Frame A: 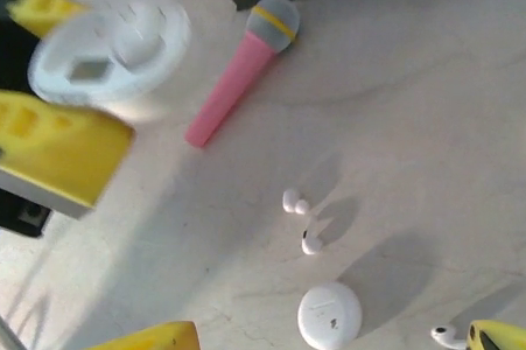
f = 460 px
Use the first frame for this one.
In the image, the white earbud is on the right.
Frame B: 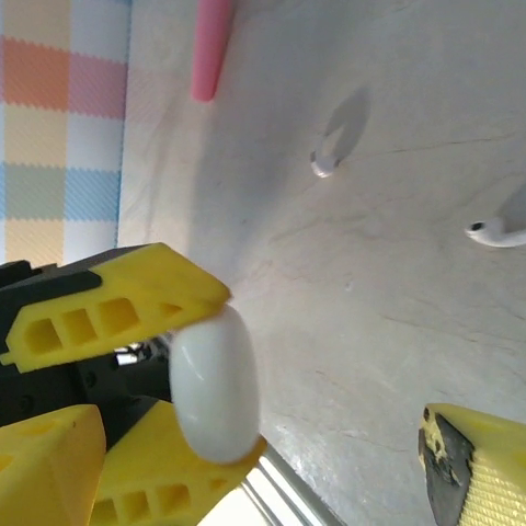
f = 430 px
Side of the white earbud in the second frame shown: right.
